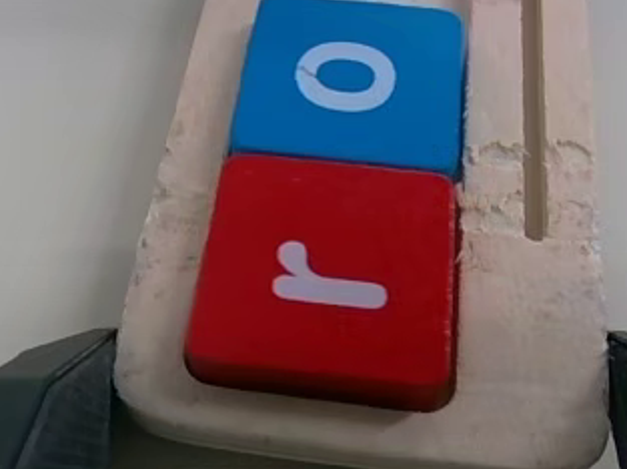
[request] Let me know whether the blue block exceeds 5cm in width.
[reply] Nope
